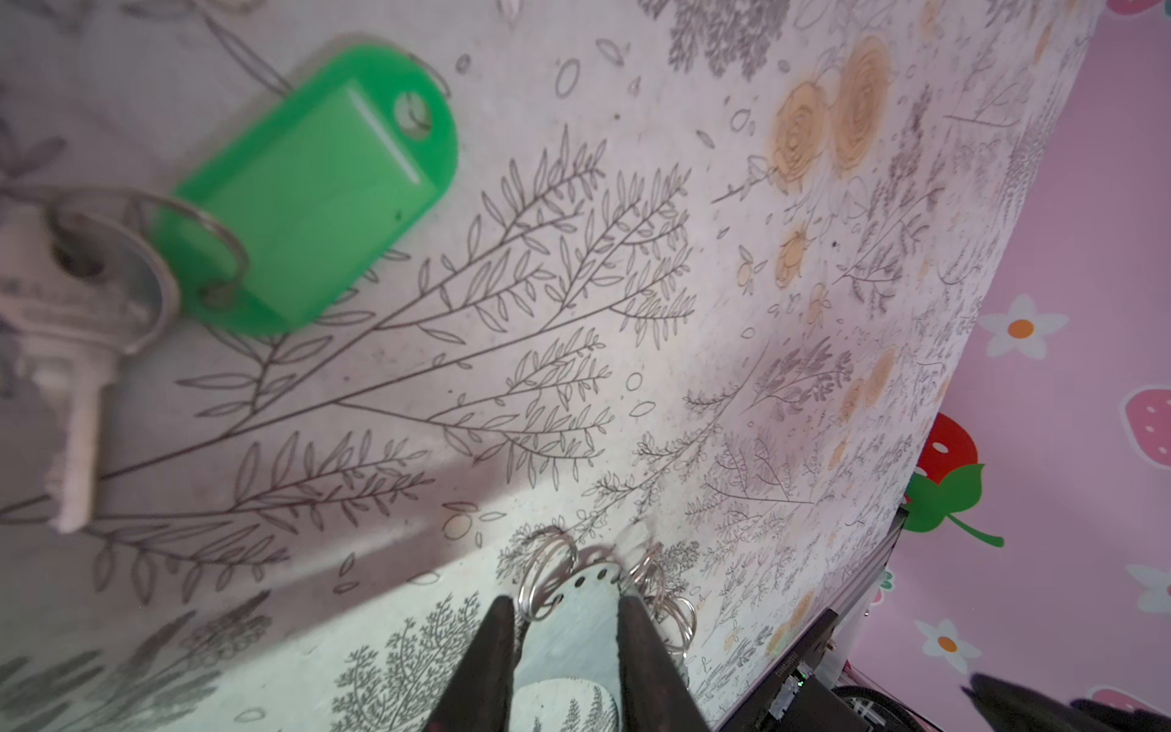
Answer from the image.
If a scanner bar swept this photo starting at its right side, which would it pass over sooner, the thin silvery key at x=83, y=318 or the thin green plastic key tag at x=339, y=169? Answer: the thin green plastic key tag
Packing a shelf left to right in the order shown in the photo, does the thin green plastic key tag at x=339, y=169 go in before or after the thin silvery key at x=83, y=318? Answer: after
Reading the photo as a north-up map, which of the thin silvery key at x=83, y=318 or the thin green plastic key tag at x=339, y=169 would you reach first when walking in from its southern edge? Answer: the thin silvery key
